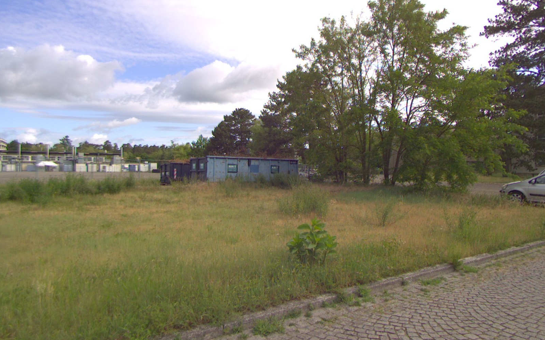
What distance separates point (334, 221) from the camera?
8831 mm

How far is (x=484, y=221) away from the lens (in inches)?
321

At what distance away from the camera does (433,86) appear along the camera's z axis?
13547 millimetres

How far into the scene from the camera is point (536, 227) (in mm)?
7708

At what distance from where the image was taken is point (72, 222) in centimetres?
824

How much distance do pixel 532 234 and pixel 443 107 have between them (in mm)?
8045

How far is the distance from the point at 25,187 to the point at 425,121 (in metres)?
16.2

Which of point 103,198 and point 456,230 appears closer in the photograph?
point 456,230

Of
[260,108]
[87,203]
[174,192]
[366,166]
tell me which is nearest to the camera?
[87,203]

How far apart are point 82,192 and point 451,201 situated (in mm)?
14527

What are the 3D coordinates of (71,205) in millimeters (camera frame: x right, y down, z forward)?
(-6810, 1144, 11486)

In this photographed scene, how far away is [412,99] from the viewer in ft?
58.9

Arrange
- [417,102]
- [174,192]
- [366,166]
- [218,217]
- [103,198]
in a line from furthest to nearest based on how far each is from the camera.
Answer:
[366,166], [417,102], [174,192], [103,198], [218,217]

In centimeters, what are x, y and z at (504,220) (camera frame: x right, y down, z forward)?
(586, 123, 848)

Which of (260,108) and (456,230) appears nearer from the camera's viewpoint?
(456,230)

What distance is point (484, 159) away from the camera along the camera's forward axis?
14207mm

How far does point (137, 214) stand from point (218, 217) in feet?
7.66

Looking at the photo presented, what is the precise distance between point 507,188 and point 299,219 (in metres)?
10.1

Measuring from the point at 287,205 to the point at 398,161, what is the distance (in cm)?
832

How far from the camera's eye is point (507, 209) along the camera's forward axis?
11.1m

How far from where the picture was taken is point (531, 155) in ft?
162

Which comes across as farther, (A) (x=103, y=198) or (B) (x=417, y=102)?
(B) (x=417, y=102)

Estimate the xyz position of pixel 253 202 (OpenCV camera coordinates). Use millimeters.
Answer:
(-688, 1129, 12118)
